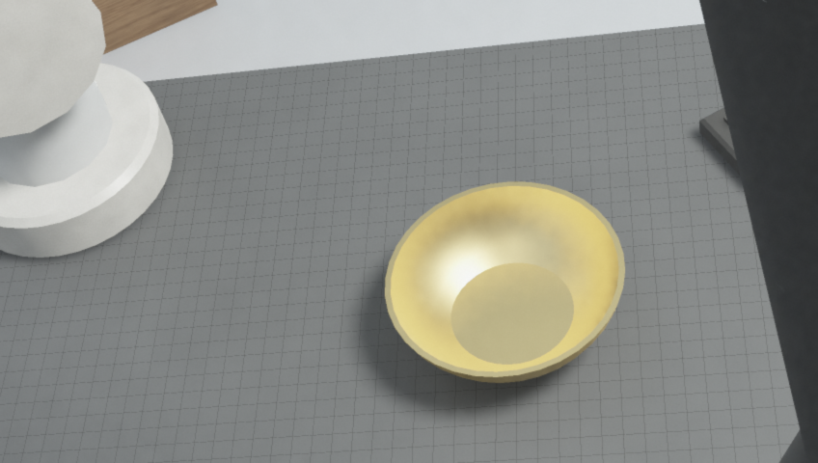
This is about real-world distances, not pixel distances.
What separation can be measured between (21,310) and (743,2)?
588 mm

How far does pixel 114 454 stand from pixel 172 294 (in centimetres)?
10.1

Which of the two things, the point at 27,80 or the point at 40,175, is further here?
the point at 40,175

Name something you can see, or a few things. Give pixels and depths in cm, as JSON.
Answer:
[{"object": "bowl", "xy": [504, 281], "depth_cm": 80.3}]

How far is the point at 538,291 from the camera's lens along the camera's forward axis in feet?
2.61

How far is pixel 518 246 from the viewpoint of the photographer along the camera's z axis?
0.81m

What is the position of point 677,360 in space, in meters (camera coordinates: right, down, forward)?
(0.133, 0.064, 0.758)

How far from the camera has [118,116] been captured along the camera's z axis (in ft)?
2.92

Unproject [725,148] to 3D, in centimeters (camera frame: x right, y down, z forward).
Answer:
(16.9, -4.5, 82.0)

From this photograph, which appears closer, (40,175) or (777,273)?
(777,273)

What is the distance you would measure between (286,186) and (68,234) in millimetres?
125

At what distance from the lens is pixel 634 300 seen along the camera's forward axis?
0.79 m

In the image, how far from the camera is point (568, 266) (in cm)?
79.5

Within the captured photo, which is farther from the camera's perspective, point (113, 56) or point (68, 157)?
point (113, 56)

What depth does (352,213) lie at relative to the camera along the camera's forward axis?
85.6 cm

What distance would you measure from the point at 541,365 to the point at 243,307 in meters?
0.18

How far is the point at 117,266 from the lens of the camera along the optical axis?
86.4cm

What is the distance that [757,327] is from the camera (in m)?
0.76
